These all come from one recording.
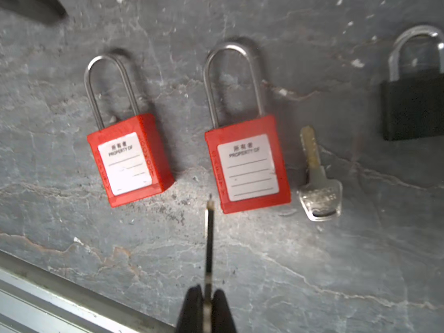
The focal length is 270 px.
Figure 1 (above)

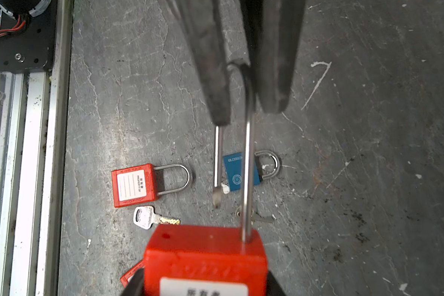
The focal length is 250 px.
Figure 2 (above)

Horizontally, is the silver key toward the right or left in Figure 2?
Left

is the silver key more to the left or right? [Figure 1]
Right

